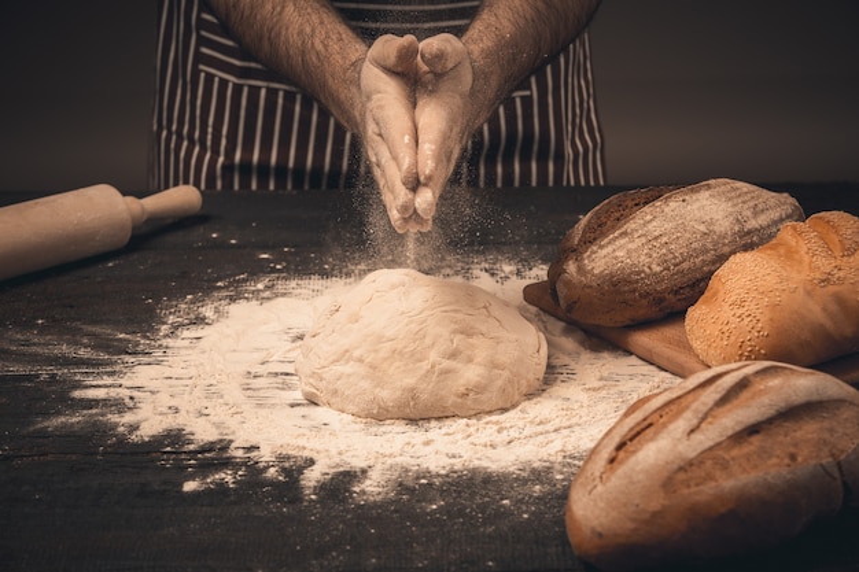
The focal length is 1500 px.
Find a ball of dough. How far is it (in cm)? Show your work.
Position in the image: (419, 349)
Opposite edges: (301, 349), (545, 349)
Span in the image = 545 - 301 = 244 px
Physical span ≈ 21.4 cm
Distance = focal length * physical span / span in the image = 1500 * 21.4 / 244 = 131.6 cm
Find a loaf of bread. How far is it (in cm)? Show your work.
Position in the image: (659, 247)
Opposite edges: (552, 291), (788, 195)
Span in the image = sqrt((788 - 552)^2 + (291 - 195)^2) = 255 px
Physical span ≈ 23.6 cm
Distance = focal length * physical span / span in the image = 1500 * 23.6 / 255 = 138.8 cm
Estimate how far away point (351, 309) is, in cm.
136.9
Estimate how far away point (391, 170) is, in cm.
133.9
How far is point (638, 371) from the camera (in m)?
1.37
